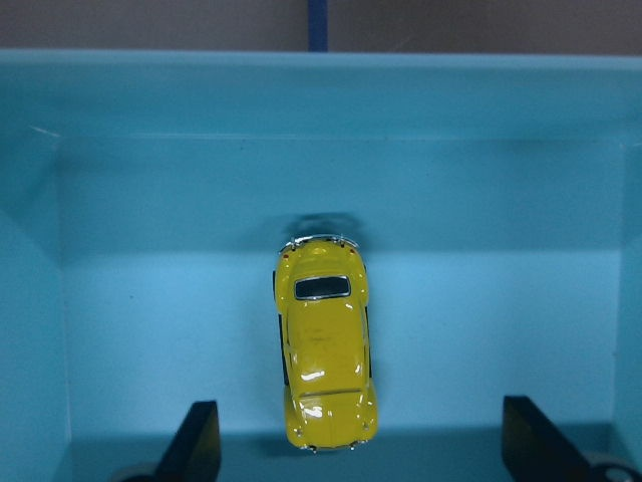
**What advance is still needed to bring the fingertips level with the car?**
around 5.0 cm

**With a tolerance of 2.9 cm, is the gripper pointed at the car? Return a boolean.**
true

